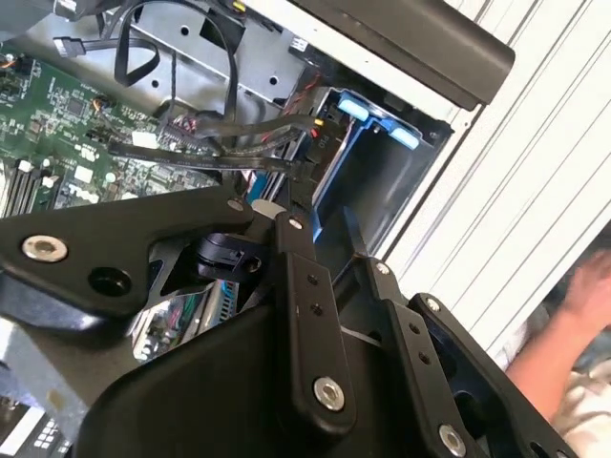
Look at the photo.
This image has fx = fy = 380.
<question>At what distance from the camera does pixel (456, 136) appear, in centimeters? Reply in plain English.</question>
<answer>The camera is separated from pixel (456, 136) by 19.7 cm.</answer>
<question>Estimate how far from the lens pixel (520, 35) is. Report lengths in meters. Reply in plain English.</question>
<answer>Relative to the camera, pixel (520, 35) sits at a depth of 0.340 m.</answer>
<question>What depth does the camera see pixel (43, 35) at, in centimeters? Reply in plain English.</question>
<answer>The distance from the camera to pixel (43, 35) is 29.9 cm.</answer>
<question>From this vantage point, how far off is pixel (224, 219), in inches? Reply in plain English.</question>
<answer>The estimated depth of pixel (224, 219) from the camera is 4.1 in.</answer>
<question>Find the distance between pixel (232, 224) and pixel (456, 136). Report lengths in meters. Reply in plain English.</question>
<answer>The real-world distance between pixel (232, 224) and pixel (456, 136) is approximately 0.143 m.</answer>
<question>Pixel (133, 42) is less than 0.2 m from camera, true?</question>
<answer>No</answer>
